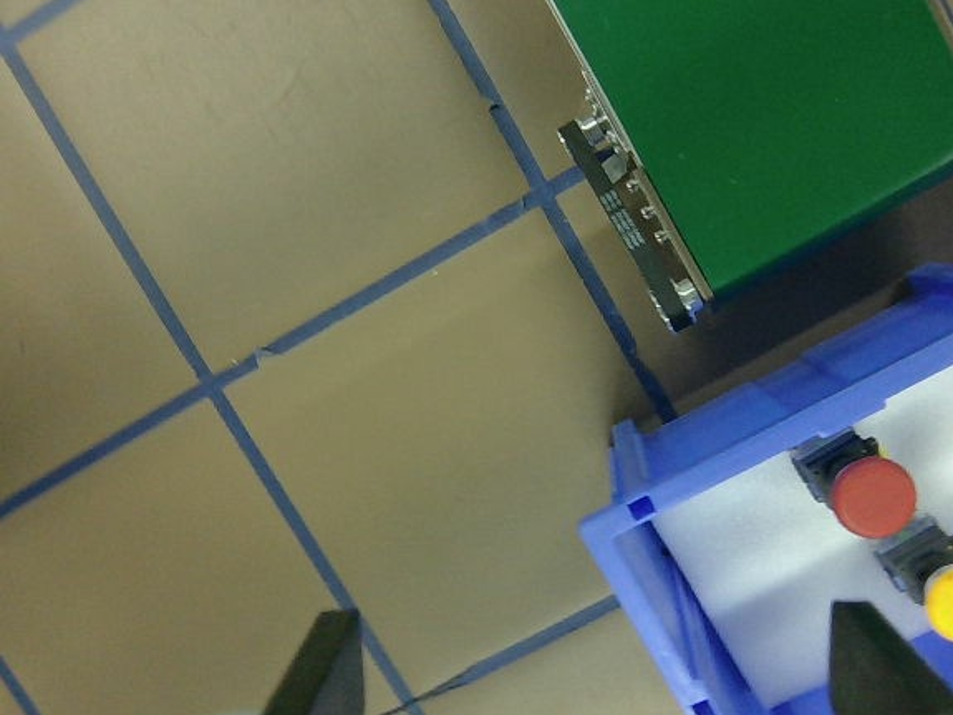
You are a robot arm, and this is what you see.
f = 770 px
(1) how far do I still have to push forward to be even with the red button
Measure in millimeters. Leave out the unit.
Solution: 247
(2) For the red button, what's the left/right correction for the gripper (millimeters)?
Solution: right by 168
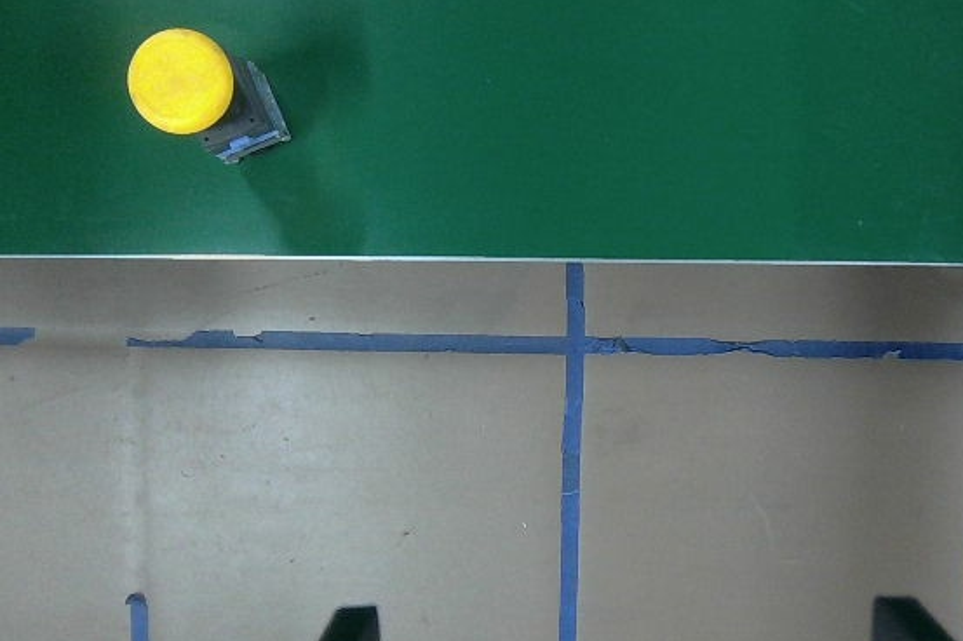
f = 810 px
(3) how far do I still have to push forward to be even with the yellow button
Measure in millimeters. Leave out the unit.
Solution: 168
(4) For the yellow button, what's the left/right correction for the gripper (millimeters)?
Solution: left by 159
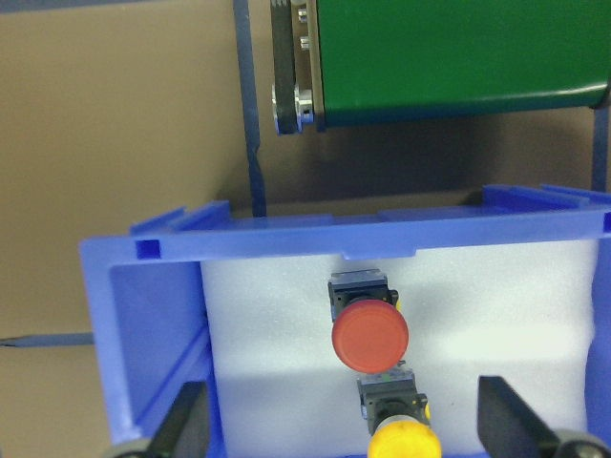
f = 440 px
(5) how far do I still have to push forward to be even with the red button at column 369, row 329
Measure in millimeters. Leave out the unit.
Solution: 69
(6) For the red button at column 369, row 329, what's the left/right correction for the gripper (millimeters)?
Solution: right by 20
